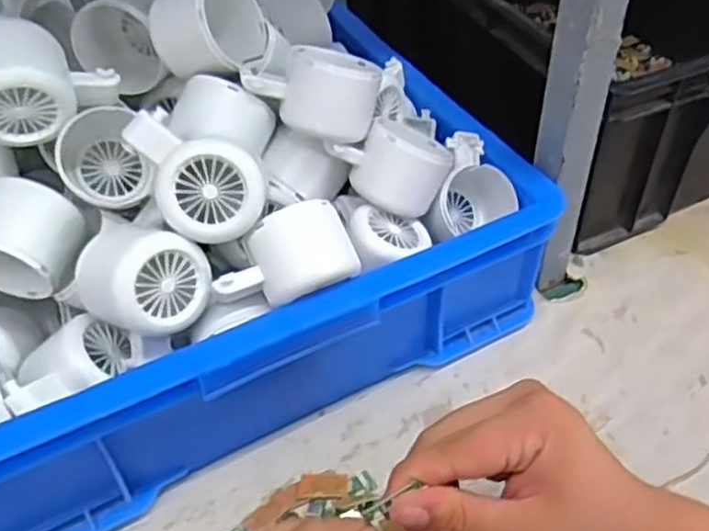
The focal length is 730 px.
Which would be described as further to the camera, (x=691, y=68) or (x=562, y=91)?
(x=691, y=68)

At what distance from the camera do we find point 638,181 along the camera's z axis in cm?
59.4

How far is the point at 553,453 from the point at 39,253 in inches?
11.40

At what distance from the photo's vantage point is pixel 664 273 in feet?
1.92

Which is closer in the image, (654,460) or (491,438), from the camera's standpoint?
(491,438)

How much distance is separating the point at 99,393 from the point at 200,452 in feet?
0.33

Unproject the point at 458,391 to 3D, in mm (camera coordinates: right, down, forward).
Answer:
(75, 90, 514)

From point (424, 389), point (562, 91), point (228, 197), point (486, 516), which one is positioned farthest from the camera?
point (424, 389)

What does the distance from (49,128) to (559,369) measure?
367mm

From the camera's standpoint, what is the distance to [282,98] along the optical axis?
1.512 ft

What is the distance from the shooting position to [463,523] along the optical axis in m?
0.32

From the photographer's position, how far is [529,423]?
0.33 meters

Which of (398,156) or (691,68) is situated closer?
(398,156)

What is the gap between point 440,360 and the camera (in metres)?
0.53

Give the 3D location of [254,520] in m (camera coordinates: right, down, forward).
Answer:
(-0.059, 0.154, 0.452)

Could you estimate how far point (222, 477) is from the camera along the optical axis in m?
0.48

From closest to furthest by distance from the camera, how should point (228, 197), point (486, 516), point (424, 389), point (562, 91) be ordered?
point (486, 516) → point (228, 197) → point (562, 91) → point (424, 389)

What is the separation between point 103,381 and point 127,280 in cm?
5.7

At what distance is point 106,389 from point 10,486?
7.5cm

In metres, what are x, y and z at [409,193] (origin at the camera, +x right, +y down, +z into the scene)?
(0.037, -0.047, 0.475)

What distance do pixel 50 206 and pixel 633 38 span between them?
731 millimetres

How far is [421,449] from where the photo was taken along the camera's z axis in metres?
0.35

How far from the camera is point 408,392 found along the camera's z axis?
515 mm
